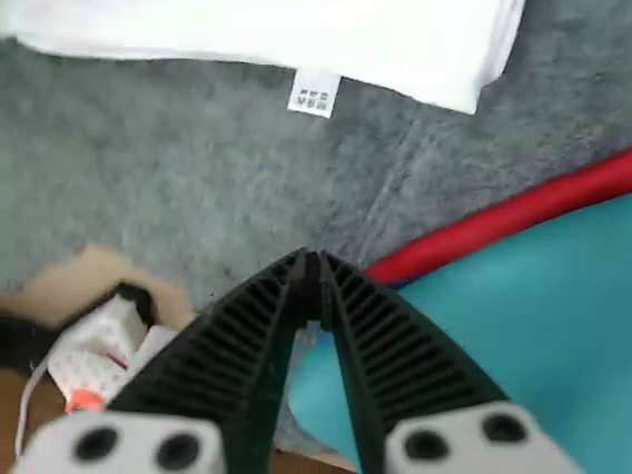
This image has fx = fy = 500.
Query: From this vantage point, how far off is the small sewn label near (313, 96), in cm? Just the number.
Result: 18.4
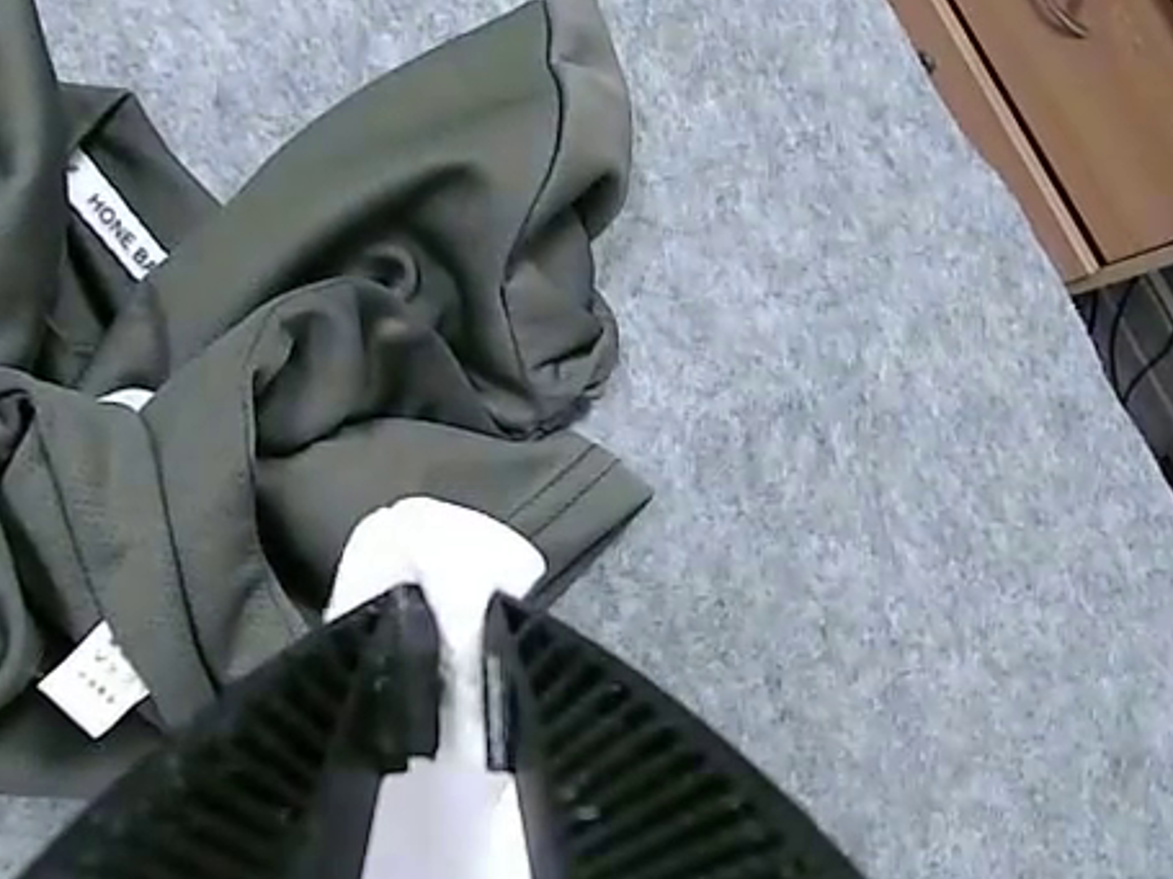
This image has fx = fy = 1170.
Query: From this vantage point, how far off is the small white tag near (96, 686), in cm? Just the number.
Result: 19.5
